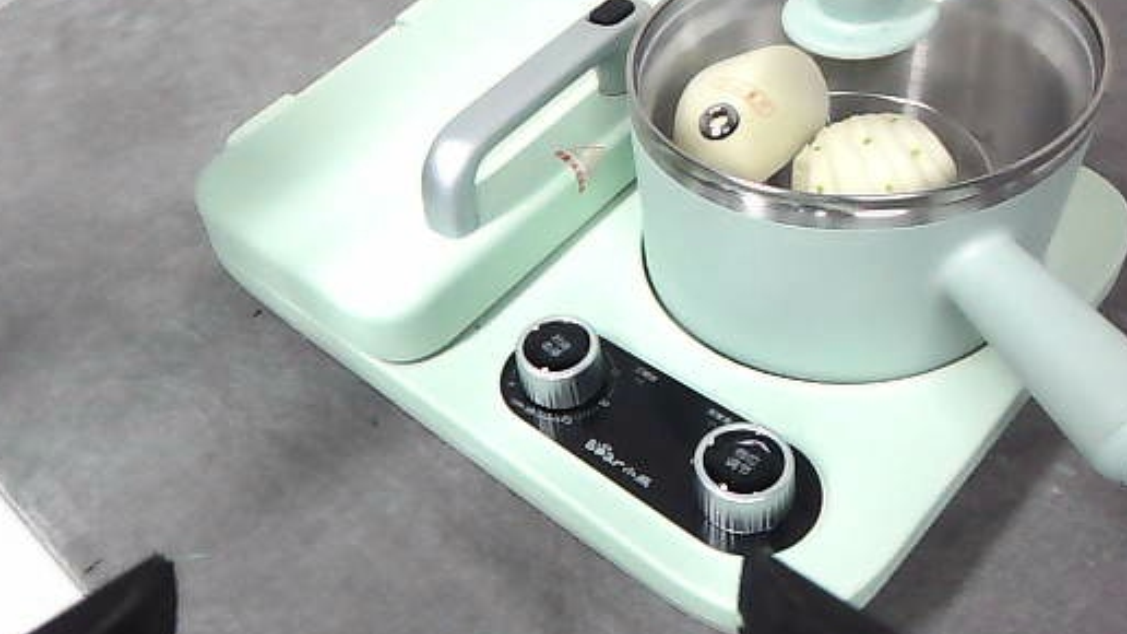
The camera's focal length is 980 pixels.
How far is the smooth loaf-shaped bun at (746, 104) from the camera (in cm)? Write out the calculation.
Actual size ≈ 4.5 cm
Opposite edges: (708, 68), (795, 150)
Size in pixels = √((795 - 708)² + (150 - 68)²) = 120 px
Distance from the camera = focal length × actual size / size in pixels = 980 × 4.5 / 120 = 36.8 cm
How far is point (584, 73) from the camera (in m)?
0.416
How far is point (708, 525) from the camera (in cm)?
33.7
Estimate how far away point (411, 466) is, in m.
0.444
